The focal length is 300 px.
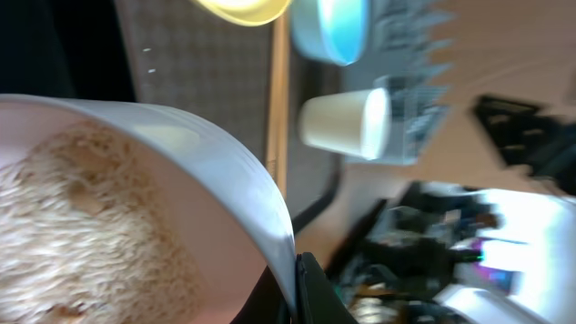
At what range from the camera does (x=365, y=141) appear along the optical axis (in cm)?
30.4

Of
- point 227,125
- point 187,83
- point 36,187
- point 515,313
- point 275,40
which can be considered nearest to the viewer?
point 36,187

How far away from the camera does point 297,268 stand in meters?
0.079

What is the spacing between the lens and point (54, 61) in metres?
0.151

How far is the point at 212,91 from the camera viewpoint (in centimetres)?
24.0

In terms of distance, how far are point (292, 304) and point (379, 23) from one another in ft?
1.313

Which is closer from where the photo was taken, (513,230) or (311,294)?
(311,294)

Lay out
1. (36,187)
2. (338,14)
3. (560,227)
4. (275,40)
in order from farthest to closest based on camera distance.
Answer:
1. (560,227)
2. (338,14)
3. (275,40)
4. (36,187)

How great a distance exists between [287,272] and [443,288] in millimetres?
482

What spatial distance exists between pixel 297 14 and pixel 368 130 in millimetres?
139

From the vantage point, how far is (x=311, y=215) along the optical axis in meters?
0.405

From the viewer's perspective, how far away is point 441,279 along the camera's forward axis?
45.3 cm

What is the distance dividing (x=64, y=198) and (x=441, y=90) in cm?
88.6

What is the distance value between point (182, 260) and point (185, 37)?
0.522 feet

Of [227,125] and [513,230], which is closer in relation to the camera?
[227,125]

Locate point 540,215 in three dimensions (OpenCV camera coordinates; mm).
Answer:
(1707, 361, 1973)

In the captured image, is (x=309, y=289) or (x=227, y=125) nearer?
(x=309, y=289)

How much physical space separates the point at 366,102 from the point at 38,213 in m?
0.266

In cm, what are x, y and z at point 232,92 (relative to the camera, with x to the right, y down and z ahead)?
(-4.8, -6.1, 25.8)

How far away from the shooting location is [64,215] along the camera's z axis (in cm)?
11.5

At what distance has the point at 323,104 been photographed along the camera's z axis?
1.090 ft

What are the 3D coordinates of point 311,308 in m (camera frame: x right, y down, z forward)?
(0.005, 0.030, 0.060)

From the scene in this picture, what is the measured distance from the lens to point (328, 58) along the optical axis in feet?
1.047
